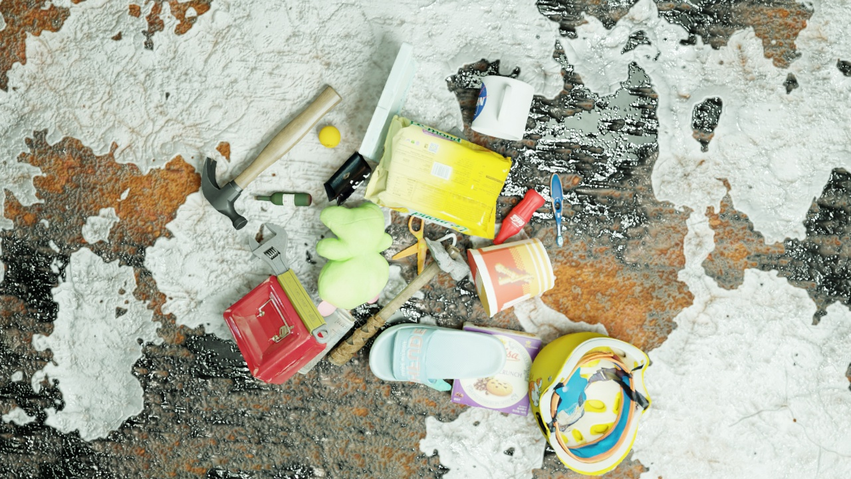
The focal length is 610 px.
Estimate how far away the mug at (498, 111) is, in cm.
104.8
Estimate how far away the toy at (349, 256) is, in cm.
108.1
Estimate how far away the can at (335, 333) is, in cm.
113.0
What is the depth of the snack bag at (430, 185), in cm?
106.5
